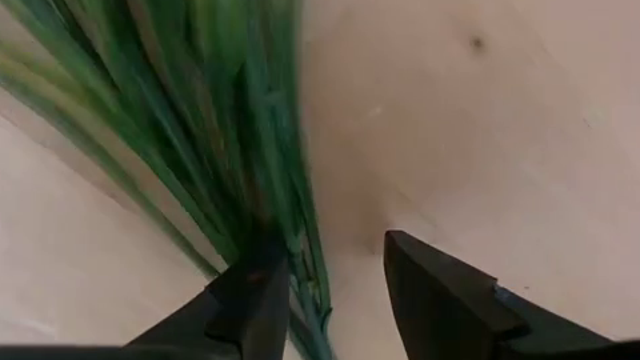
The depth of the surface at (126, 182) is 100 millimetres.
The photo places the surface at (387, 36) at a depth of 97 millimetres.
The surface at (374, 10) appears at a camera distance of 94 millimetres.
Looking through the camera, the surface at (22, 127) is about 92 millimetres away.
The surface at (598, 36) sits 103 millimetres from the camera.
